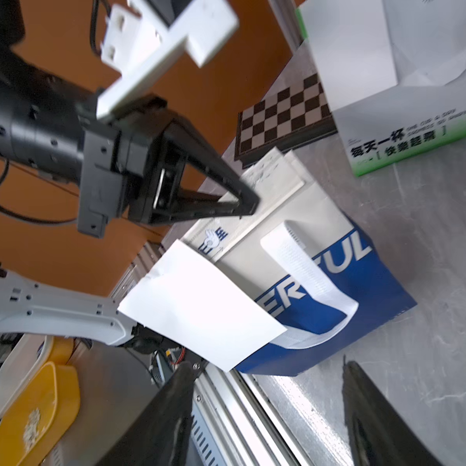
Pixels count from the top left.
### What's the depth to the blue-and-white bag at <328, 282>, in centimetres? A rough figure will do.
Roughly 24 centimetres.

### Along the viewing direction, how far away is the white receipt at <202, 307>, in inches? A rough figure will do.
Close to 10 inches.

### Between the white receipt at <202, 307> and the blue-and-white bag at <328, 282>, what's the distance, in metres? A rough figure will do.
Looks like 0.12 metres.

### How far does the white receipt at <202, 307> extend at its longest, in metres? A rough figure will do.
Probably 0.13 metres.

